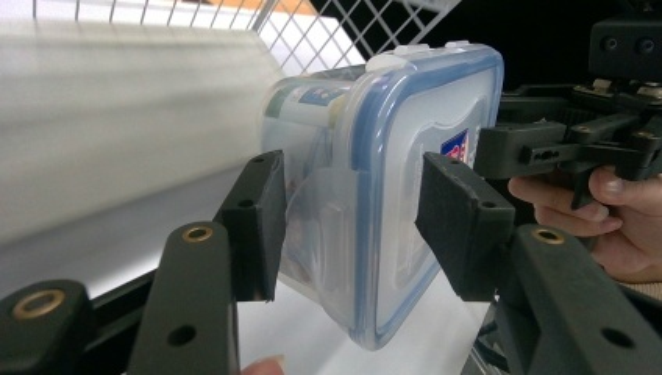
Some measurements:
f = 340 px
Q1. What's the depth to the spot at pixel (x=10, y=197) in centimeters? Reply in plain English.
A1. Seen from the camera, the spot at pixel (x=10, y=197) lies at a depth of 19.6 centimetres.

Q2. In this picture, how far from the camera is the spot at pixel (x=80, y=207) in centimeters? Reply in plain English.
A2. The distance between the lens and the spot at pixel (x=80, y=207) is 21.6 centimetres.

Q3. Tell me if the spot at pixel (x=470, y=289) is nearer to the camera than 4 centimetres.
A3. no

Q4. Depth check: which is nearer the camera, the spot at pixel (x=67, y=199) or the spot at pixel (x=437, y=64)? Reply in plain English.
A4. For the spot at pixel (x=67, y=199) versus the spot at pixel (x=437, y=64), closer to the camera is the spot at pixel (x=437, y=64).

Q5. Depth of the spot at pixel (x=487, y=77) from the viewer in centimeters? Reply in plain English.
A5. The spot at pixel (x=487, y=77) appears at a camera distance of 15.8 centimetres.

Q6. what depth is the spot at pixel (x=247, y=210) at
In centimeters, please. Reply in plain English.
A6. From where the picture was taken, the spot at pixel (x=247, y=210) is about 7.4 centimetres away.

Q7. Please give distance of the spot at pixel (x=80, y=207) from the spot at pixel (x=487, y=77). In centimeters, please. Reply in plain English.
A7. The distance of the spot at pixel (x=80, y=207) from the spot at pixel (x=487, y=77) is about 25.0 centimetres.

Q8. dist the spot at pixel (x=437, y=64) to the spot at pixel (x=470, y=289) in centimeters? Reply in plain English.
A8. The distance from the spot at pixel (x=437, y=64) to the spot at pixel (x=470, y=289) is 7.3 centimetres.

